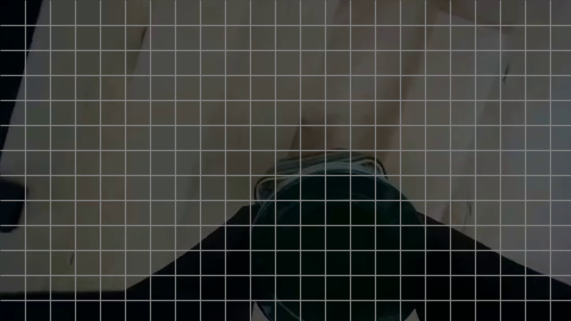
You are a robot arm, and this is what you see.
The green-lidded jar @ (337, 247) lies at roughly 8.0 cm from the camera.
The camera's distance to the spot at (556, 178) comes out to 18.1 cm.
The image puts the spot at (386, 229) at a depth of 7.9 cm.
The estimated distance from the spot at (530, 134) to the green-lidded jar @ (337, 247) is 16.2 cm.
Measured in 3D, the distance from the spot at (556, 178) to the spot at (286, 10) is 17.5 cm.
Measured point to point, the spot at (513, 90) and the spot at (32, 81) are 25.9 cm apart.
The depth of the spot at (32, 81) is 18.7 cm.
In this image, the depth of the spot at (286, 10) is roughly 18.0 cm.
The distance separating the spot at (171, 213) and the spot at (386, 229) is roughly 14.1 cm.
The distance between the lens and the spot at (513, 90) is 17.9 cm.
